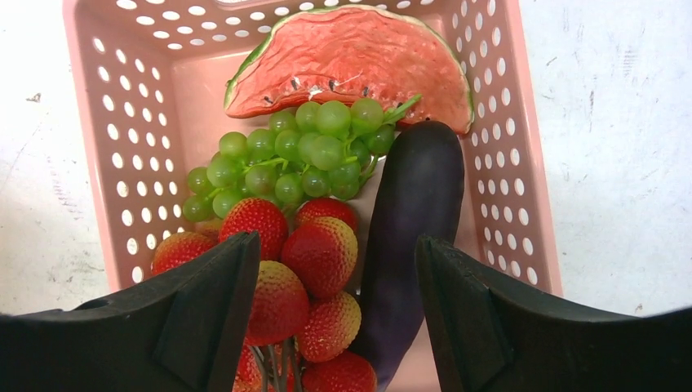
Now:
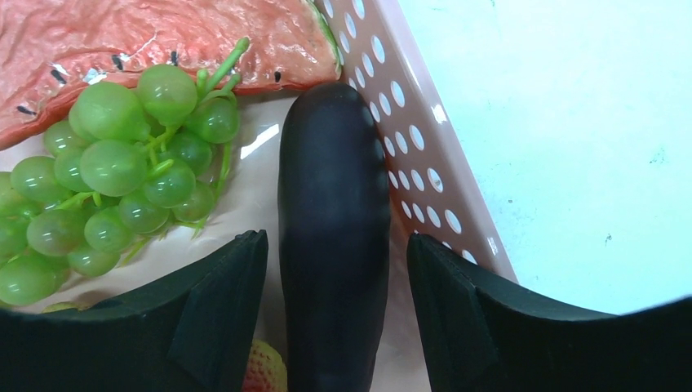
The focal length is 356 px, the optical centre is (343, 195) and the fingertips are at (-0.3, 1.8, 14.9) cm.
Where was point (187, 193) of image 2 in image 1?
[352, 180]
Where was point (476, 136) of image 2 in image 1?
[553, 197]
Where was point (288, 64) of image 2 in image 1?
[436, 115]
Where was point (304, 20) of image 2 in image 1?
[458, 90]
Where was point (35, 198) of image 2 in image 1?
[254, 154]
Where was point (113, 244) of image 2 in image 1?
[292, 198]
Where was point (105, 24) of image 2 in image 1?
[333, 61]
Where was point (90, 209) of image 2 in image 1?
[278, 170]
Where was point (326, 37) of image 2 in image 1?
[468, 104]
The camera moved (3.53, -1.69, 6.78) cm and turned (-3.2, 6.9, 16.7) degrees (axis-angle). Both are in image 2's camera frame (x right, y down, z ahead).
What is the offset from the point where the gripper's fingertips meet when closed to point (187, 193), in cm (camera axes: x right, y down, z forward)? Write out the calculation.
Match in image 1: (352, 180)
Lens distortion: small
Corrected for the turn = (352, 180) rotated by (3.2, -6.9, -16.7) degrees = (302, 164)
Disparity in x = 302 - 187 = 115 px
Pixels from centre = 302 - 343 = -41 px
Depth = (focal length * move right - pixels from centre * move ahead) / disparity = (356 * 3.53 - (-41) * 6.78) / 115 = (1256.68 - (-277.98)) / 115 = 1534.66 / 115 = 13.3 cm
Right of the camera = (x - centre x) * depth / focal length = (187 - 343) * 13.3 / 356 = -5.8 cm
Down from the camera = (y - centre y) * depth / focal length = (193 - 195) * 13.3 / 356 = -0.1 cm
From the fingertips = (right, down, depth) - fingertips = (-5.8, -0.1, 13.3) - (-0.3, 1.8, 14.9) = (-5.5, -1.9, -1.6) cm
If I closed now, would that point be between the fingertips? no
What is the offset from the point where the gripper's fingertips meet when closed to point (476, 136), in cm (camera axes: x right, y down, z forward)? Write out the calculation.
Match in image 1: (553, 197)
Lens distortion: small, but the point shifts too little to triangulate reliably
Depth by eye ≈ 18.7 cm
Right of the camera = (x - centre x) * depth / focal length = (476 - 343) * 18.7 / 356 = 7.0 cm
Down from the camera = (y - centre y) * depth / focal length = (136 - 195) * 18.7 / 356 = -3.1 cm
From the fingertips = (right, down, depth) - fingertips = (7.0, -3.1, 18.7) - (-0.3, 1.8, 14.9) = (7.3, -4.9, 3.8) cm
If I closed now, would that point be between the fingertips? no
